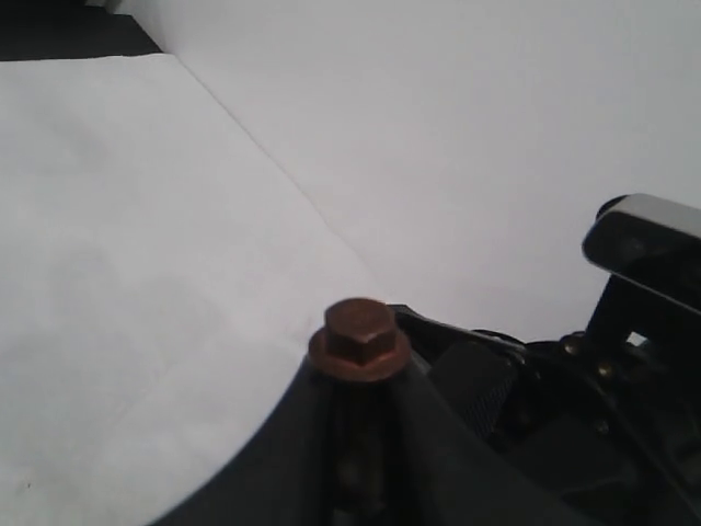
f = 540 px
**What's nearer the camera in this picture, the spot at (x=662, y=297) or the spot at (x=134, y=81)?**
the spot at (x=662, y=297)

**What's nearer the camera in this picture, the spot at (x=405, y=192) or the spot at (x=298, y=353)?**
the spot at (x=298, y=353)

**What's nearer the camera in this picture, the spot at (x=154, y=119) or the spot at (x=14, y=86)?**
the spot at (x=14, y=86)

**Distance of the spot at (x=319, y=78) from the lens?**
65.8 cm

